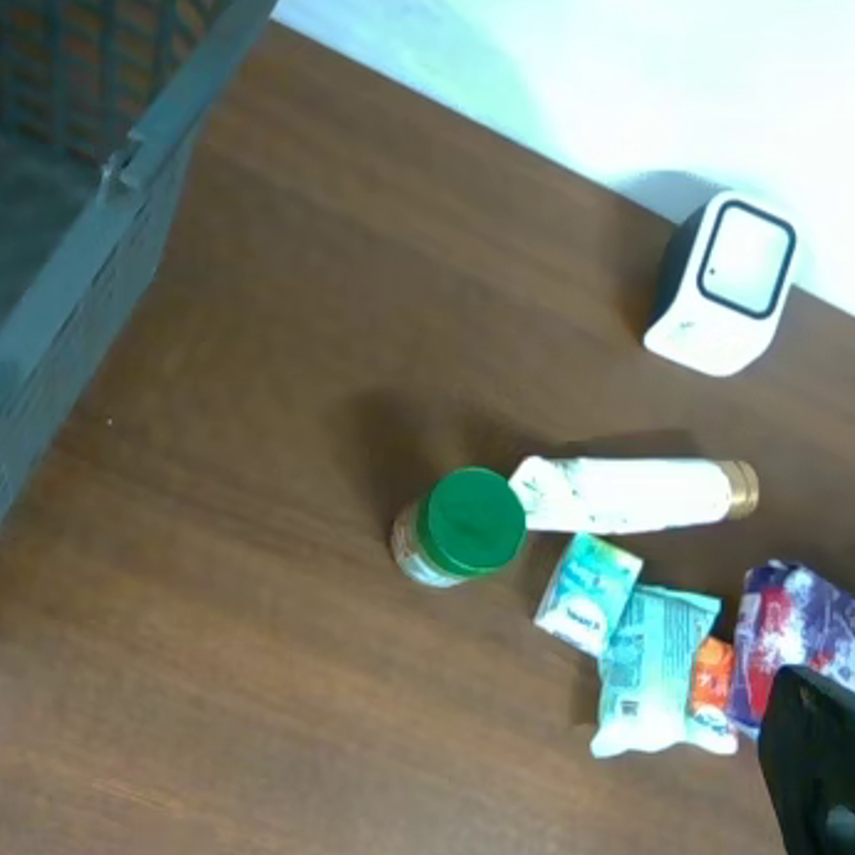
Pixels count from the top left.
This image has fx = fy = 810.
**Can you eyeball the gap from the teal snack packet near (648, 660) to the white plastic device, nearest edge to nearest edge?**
about 19.3 centimetres

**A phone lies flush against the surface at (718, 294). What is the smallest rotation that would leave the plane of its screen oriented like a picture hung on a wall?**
about 76°

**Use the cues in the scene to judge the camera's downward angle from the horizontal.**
about 63°

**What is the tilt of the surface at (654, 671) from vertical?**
about 76°

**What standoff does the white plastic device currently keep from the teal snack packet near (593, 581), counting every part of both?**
about 18.1 centimetres

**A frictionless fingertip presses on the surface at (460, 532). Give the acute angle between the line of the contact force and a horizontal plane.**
about 88°

